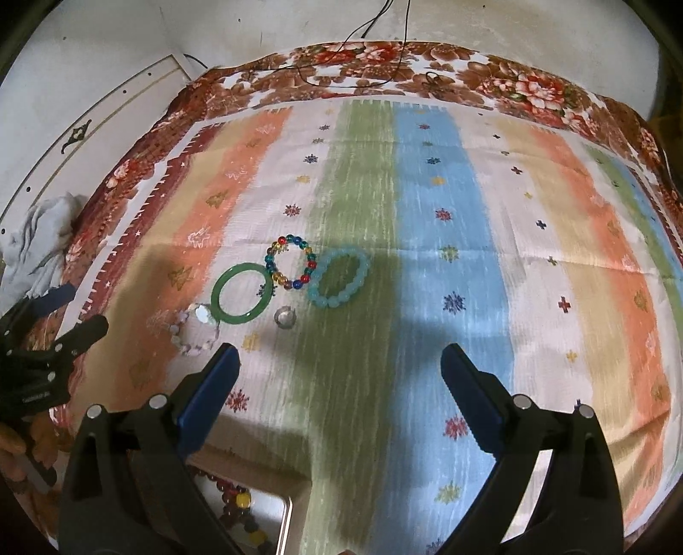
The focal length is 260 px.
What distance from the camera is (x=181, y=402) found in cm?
6.6

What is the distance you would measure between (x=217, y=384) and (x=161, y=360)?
21.2 cm

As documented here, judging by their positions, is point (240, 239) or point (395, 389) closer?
point (395, 389)

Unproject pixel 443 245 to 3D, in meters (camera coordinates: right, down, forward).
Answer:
(0.113, -0.034, 0.275)

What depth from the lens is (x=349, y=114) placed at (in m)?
0.458

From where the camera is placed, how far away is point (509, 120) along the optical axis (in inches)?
16.95

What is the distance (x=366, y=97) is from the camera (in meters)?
0.497

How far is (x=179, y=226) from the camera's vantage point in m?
0.347

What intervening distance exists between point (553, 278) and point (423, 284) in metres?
0.168

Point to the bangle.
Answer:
(242, 295)

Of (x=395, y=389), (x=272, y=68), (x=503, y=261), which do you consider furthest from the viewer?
(x=272, y=68)

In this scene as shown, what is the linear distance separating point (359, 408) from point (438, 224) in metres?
0.218

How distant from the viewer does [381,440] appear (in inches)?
7.15

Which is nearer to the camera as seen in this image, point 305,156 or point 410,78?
point 305,156

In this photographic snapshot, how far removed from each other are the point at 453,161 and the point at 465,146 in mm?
62

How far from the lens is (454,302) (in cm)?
23.9

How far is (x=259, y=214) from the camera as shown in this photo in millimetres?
332

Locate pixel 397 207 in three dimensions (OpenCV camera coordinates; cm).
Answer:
(6.9, -8.5, 31.2)
